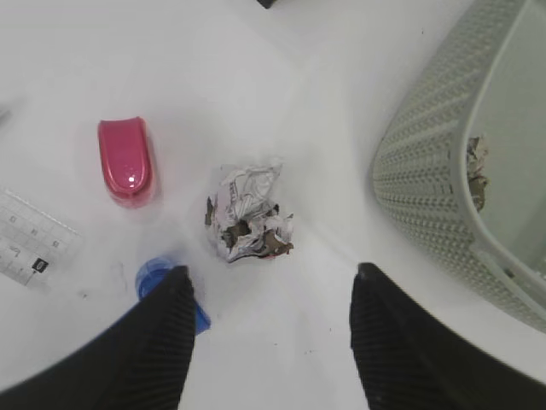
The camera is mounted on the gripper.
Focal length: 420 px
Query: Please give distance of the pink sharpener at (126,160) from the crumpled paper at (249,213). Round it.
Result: About 6 cm
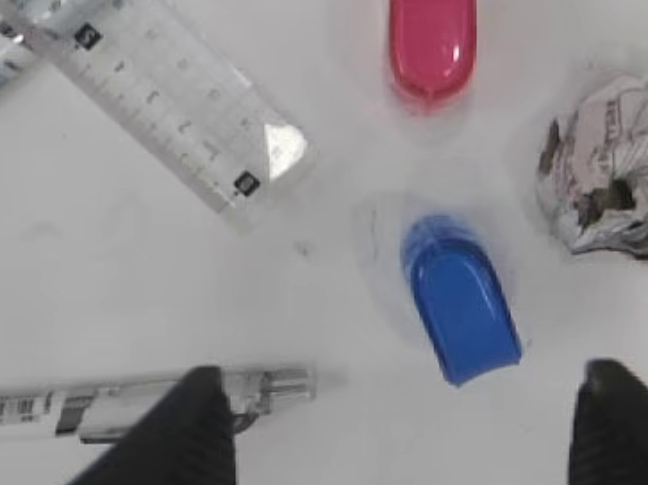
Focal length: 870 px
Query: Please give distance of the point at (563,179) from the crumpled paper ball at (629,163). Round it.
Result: About 2 cm
